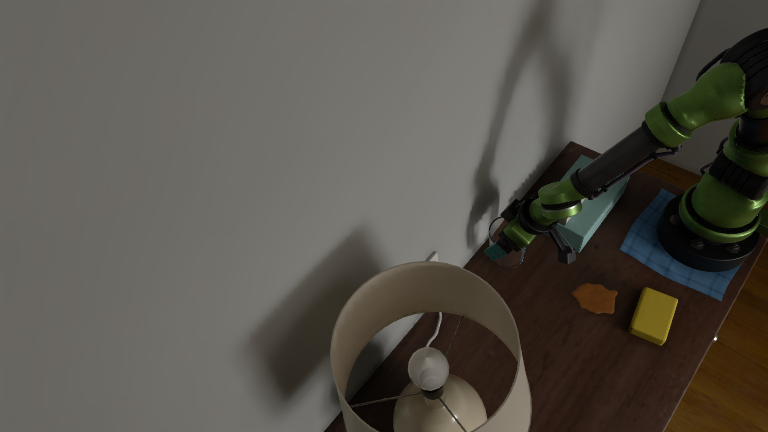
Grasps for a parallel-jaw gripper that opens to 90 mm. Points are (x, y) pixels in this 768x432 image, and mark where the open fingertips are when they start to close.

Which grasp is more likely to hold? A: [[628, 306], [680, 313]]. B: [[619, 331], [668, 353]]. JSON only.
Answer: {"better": "A", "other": "slips"}

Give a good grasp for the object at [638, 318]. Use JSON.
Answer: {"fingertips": [[628, 308], [674, 327]]}

